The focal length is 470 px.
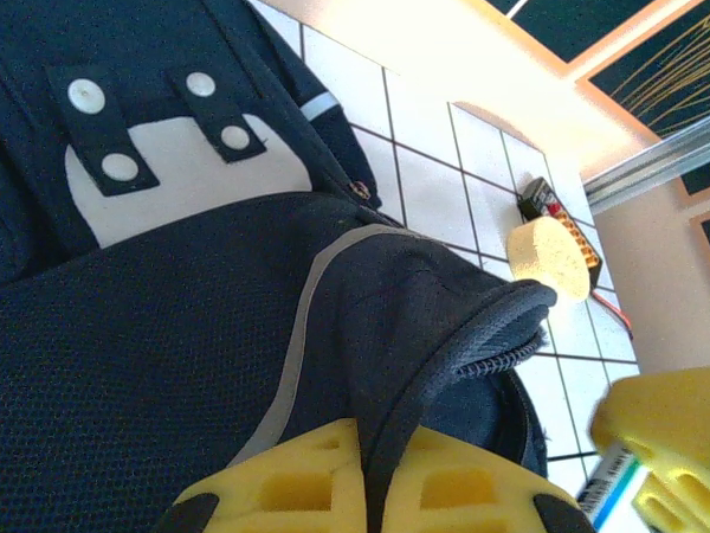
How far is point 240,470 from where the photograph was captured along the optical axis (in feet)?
0.228

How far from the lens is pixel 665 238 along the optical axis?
0.669 meters

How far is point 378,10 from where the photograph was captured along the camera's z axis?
43.5cm

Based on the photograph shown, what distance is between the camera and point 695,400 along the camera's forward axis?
116mm

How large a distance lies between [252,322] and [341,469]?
124 mm

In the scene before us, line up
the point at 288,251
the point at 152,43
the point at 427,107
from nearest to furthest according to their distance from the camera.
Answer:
the point at 288,251 < the point at 152,43 < the point at 427,107

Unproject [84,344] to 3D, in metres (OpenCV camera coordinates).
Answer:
(-0.093, 0.027, 0.159)

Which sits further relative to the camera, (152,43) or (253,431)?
(152,43)

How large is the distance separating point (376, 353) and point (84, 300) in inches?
4.97

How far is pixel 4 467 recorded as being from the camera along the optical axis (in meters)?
0.129

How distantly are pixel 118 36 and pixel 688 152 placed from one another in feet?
2.348

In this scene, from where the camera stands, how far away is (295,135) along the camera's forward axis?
26.2cm

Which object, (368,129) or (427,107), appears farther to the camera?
(427,107)

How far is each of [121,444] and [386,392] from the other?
4.43 inches

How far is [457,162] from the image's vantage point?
51.6cm

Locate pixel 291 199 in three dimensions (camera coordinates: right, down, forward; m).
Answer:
(-0.030, -0.032, 0.224)

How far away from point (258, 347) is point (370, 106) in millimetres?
337

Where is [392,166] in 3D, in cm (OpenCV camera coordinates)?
(3.5, -9.4, 44.4)

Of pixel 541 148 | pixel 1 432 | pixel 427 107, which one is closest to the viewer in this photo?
pixel 1 432

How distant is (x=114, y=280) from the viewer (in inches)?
6.95

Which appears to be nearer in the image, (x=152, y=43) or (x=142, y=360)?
(x=142, y=360)

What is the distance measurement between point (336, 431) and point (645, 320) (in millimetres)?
717

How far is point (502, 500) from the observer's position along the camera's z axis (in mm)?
63
